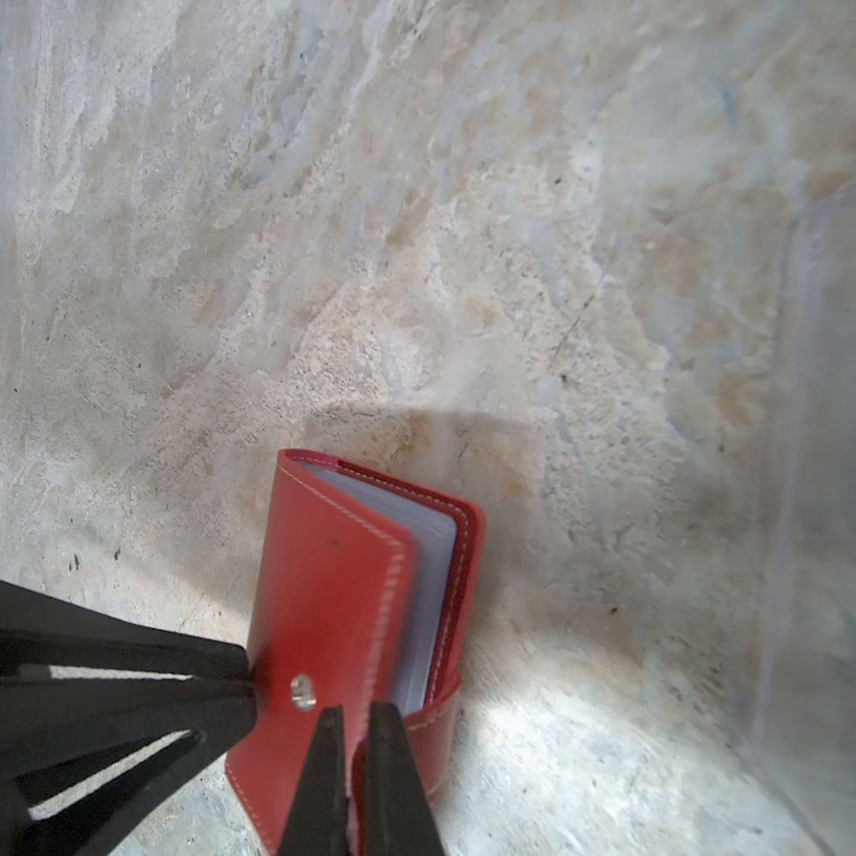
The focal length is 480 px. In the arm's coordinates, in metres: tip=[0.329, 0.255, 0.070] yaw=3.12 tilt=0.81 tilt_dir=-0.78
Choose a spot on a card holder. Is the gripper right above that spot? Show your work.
Card holder: at (338, 560)
Going straight down, the gripper lands at: (428, 686)
Error right in the picture ≈ -0.022 m
Error up in the picture ≈ 0.028 m
Picture right, in the arm's axes = (cos(yaw), sin(yaw)) = (cos(3.12), sin(3.12)) = (-1.000, 0.022)
Picture up, in the arm's axes = (-sin(yaw), cos(yaw)) = (-0.022, -1.000)
Move = error right * picture right + error up * picture up = -0.022 * (-1.000, 0.022) + 0.028 * (-0.022, -1.000) = (0.021, -0.028) m
Goal = tip + move = (0.329, 0.255) + (0.021, -0.028) = (0.350, 0.227) m
Length of the move = sqrt(0.021^2 + (-0.028)^2) = 0.035 m
Lined up (within 0.02 m)? 0.035 >= 0.02, so no
